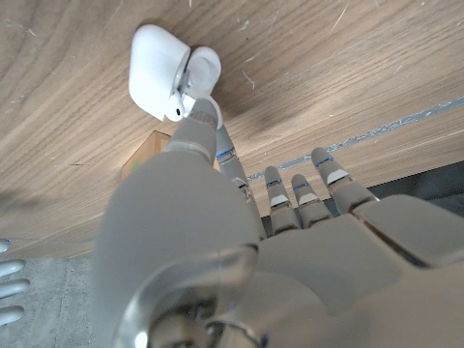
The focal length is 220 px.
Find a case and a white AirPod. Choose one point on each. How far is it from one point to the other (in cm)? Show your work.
Case: at (159, 72), depth ≈ 13.5 cm
White AirPod: at (176, 104), depth ≈ 14.8 cm
Gap across the image ≈ 1.6 cm
Depth gap = 14.8 - 13.5 = 1.3 cm
Straight-line distance = √(gap across the image² + depth gap²) = √(1.6² + 1.3²) = 2.1 cm
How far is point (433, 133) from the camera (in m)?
0.306
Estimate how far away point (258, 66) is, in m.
0.164
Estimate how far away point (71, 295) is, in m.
0.684
